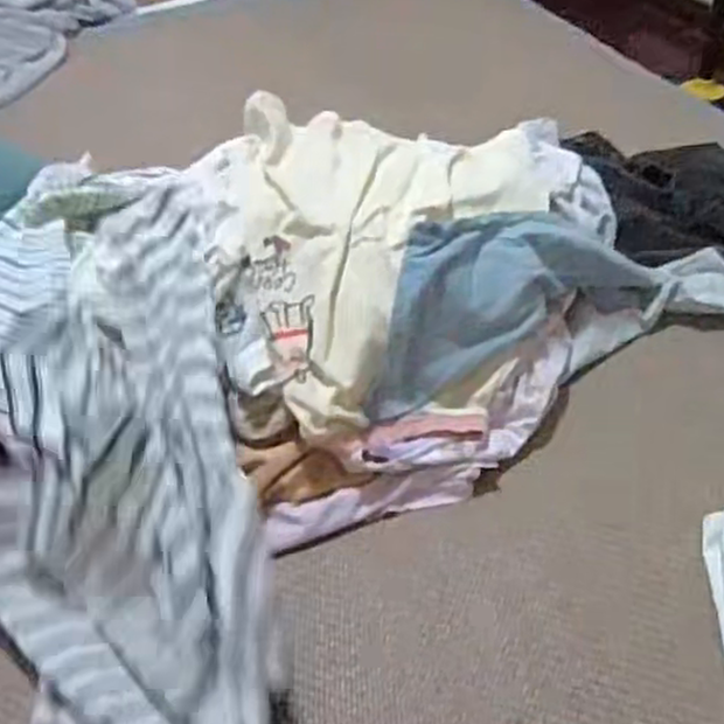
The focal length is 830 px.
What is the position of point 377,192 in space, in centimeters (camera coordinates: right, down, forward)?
(1.5, -15.0, 77.0)

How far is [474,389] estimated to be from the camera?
740 mm

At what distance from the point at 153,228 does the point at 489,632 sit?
43.7 centimetres

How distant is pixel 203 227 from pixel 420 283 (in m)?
0.20

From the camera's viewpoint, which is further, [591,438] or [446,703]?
[591,438]

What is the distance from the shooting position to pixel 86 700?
0.54 m

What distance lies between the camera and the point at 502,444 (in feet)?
2.35

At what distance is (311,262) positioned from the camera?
2.397 feet

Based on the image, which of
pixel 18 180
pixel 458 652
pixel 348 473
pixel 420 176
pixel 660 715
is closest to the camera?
pixel 660 715

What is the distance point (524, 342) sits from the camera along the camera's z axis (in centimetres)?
75.5

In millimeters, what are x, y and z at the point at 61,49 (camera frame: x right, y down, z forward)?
(-542, -558, 1617)

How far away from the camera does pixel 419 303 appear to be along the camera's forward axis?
2.327 ft

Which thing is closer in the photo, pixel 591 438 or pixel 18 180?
pixel 591 438

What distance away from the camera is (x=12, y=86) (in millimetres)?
1475

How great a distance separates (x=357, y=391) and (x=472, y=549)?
16.0cm

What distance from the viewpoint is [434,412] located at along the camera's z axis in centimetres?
72.4

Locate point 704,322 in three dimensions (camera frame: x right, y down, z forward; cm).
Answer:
(34.8, -3.9, 84.2)

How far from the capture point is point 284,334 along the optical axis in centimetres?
70.4

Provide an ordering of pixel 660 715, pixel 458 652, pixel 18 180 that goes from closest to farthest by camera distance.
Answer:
pixel 660 715
pixel 458 652
pixel 18 180

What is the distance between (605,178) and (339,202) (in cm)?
37.5

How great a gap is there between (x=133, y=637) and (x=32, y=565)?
0.13 meters

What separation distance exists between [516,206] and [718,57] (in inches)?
76.13
